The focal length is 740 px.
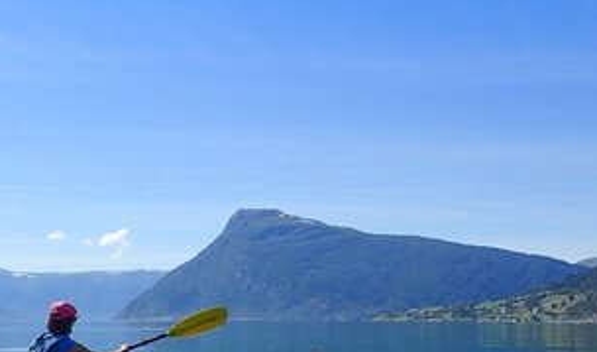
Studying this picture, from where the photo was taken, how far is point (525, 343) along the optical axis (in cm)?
6929

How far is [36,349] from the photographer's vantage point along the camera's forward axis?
19317mm

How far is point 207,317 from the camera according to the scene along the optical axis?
2502cm

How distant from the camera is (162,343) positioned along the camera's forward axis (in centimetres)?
6489
